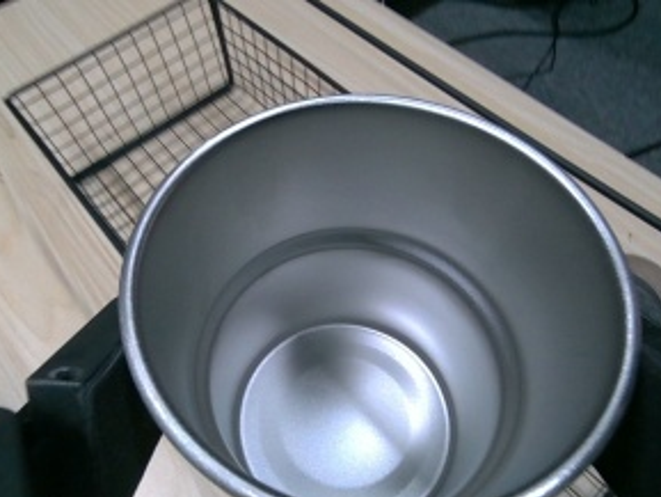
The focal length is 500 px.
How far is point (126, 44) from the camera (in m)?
0.425
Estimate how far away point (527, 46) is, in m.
1.387
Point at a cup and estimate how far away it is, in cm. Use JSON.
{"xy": [376, 344], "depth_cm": 12.6}
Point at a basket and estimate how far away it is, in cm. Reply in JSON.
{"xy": [122, 104], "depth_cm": 38.8}
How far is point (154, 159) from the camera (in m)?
0.359
